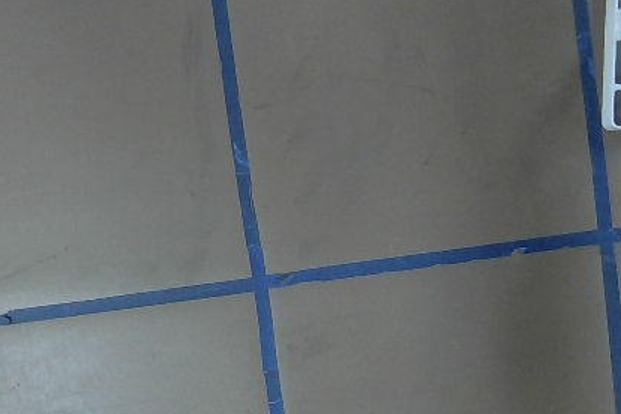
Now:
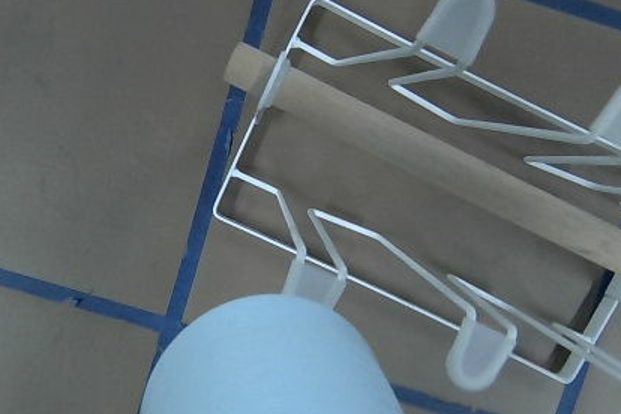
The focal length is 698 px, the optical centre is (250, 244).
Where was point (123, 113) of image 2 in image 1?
[500, 84]
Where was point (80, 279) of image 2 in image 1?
[518, 230]
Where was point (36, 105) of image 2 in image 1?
[430, 109]
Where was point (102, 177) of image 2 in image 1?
[504, 141]
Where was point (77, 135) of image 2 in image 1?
[471, 118]
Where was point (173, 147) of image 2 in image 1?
[550, 93]
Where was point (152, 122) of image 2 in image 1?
[526, 81]
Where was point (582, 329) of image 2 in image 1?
out of view
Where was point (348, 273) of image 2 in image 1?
out of view
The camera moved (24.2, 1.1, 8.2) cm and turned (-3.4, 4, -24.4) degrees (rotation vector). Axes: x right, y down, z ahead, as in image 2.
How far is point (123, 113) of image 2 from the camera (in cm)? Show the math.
Same point in image 1: (500, 84)
Lens distortion: small
With the camera's turn undone = (500, 84) rotated by (3.4, -4, 24.4) degrees = (501, 152)
Shift in x = 501 - 123 = 378 px
Pixels from centre = 501 - 250 = 251 px
Depth = (focal length · move right - pixels from centre · move ahead) / shift = (698 · 24.2 - 251 · 8.2) / 378 = (16891.6 - 2058.2) / 378 = 14833.4 / 378 = 39.2 cm
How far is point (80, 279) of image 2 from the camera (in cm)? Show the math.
Same point in image 1: (518, 230)
Lens distortion: small
With the camera's turn undone = (518, 230) rotated by (3.4, -4, 24.4) degrees = (455, 290)
Shift in x = 455 - 80 = 375 px
Pixels from centre = 455 - 250 = 205 px
Depth = (focal length · move right - pixels from centre · move ahead) / shift = (698 · 24.2 - 205 · 8.2) / 375 = (16891.6 - 1681) / 375 = 15210.6 / 375 = 40.6 cm
